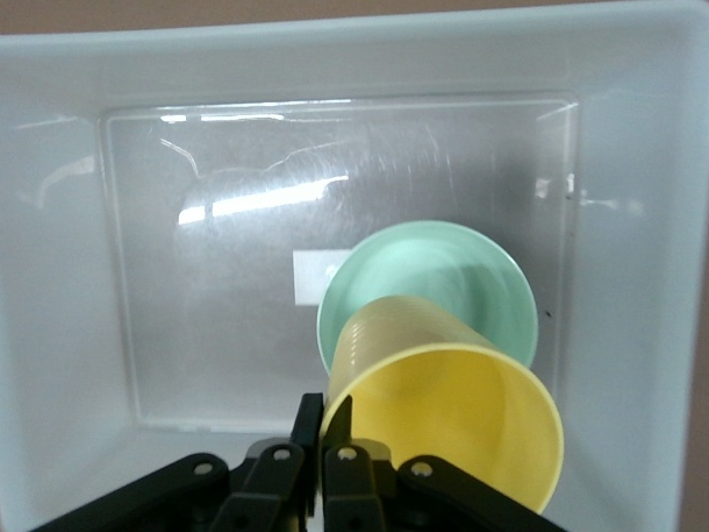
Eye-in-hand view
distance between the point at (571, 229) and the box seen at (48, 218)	12.0 inches.
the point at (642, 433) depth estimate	8.6 inches.
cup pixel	(453, 408)
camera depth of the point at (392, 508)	4.3 inches.
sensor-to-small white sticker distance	11.6 inches.
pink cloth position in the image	Not visible.
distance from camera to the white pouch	Not found.
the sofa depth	Not in view.
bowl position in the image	(442, 275)
